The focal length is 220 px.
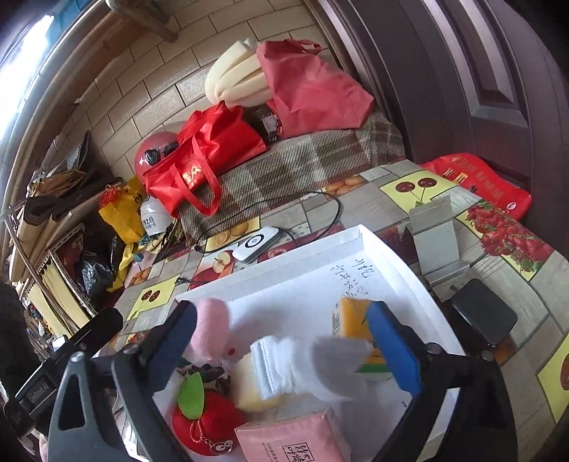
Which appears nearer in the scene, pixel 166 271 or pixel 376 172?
pixel 376 172

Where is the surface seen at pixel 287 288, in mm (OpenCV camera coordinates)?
(7, 63, 288)

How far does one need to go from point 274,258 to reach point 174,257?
0.41 metres

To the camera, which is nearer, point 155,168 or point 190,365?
point 190,365

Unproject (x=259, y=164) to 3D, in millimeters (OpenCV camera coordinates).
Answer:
(-64, -215, 587)

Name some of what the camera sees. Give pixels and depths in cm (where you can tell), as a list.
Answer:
- grey holder (435, 231): 19.7 cm
- yellow pack (355, 318): 16.4 cm
- white shallow box (391, 263): 21.1 cm
- pink tissue pack (294, 441)
- pink plush (211, 328): 21.2 cm
- red plush apple (206, 419): 12.5 cm

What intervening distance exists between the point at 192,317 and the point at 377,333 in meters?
0.09

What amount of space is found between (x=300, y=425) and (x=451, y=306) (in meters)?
0.15

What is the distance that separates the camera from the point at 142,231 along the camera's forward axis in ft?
2.65

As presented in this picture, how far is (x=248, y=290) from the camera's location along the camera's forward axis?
303 millimetres

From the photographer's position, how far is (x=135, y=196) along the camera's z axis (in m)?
0.77

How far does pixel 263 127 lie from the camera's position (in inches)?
27.34

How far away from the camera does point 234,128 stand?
1.834ft

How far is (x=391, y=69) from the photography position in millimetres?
408

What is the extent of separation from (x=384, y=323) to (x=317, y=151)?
1.764 ft

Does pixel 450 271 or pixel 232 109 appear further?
pixel 232 109

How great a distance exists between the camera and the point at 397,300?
200 millimetres

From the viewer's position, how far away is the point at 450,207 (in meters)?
0.18
